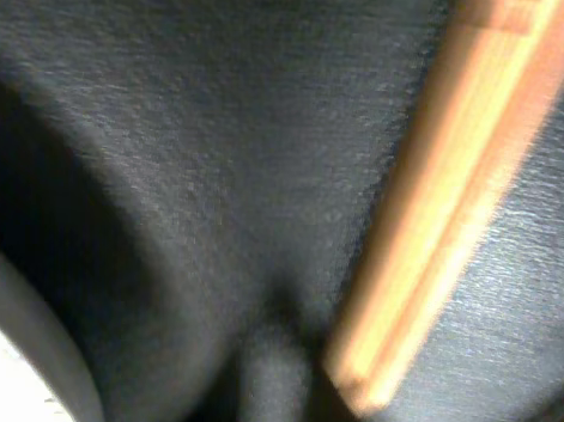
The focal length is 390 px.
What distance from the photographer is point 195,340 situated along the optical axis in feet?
0.339

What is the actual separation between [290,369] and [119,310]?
0.048 metres

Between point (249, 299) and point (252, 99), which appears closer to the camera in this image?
point (252, 99)

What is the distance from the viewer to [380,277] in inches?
3.37

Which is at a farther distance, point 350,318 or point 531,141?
point 350,318

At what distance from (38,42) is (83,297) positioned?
0.059 metres

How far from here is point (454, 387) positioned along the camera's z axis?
0.107 meters

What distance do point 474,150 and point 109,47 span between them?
0.068m

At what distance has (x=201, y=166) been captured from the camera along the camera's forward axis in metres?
0.081

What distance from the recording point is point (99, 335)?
4.02 inches

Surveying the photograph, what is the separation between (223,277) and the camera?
0.094 m

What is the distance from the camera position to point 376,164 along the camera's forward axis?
0.259 ft

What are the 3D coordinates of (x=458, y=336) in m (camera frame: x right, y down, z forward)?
(0.044, 0.031, 0.097)

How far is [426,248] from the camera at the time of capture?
0.253 feet

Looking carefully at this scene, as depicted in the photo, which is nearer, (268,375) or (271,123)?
(271,123)

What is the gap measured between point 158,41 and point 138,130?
1.8cm

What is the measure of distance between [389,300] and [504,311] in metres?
0.030

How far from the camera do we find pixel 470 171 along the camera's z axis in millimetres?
69

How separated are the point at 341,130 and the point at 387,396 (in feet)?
0.251

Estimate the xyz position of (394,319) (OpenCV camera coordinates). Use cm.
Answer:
(2.5, 2.4, 8.7)

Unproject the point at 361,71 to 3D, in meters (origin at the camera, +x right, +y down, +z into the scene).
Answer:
(0.014, -0.026, 0.071)
